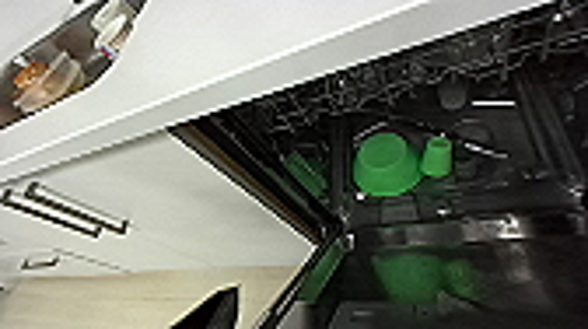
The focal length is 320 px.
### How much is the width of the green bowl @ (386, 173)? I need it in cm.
approximately 17.5 cm

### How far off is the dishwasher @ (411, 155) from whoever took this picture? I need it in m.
approximately 0.899 m

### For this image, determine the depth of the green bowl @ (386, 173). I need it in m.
approximately 0.878 m

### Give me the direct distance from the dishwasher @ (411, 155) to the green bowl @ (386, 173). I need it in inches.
approximately 3.6 in

